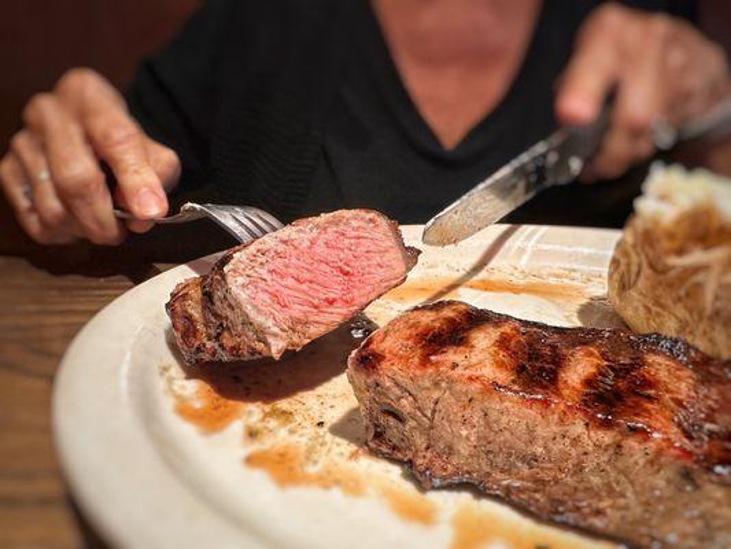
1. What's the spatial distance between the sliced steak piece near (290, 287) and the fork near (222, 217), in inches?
~2.1 in.
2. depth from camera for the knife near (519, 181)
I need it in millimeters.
~405 mm.
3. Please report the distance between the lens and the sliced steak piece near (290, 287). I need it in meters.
~0.325 m.
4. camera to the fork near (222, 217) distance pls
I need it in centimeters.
~36.5 cm.
